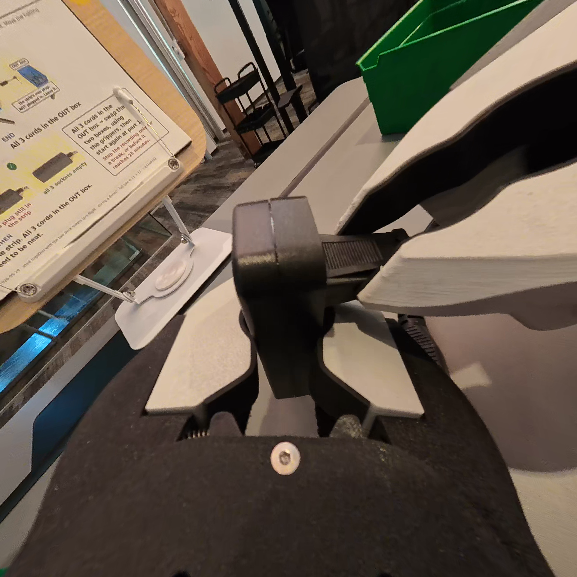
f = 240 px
<question>Answer this for the image: the plug at column 349, row 256 closer to the camera than the green bin at column 437, row 78?</question>
<answer>yes</answer>
<question>Which of the black power adapter at column 274, row 249 and the white stand at column 175, row 281 is the camera farther from?</question>
<answer>the white stand</answer>
<question>Which is the far one, pixel column 33, row 479 or pixel column 121, row 270?</question>
<answer>pixel column 121, row 270</answer>
<question>How far off is the white stand at column 175, row 281 from the black power adapter at column 274, row 249?</question>
<answer>~36.8 cm</answer>
<question>Work out how far pixel column 218, row 263 is from the camera's viewpoint.</question>
<answer>~37.0 cm</answer>
<question>distance from the green bin at column 437, row 78 to the plug at column 349, row 256?</question>
<answer>~34.5 cm</answer>
<question>Which is farther out, pixel column 217, row 102 or pixel column 29, row 273?</question>
<answer>pixel column 217, row 102</answer>
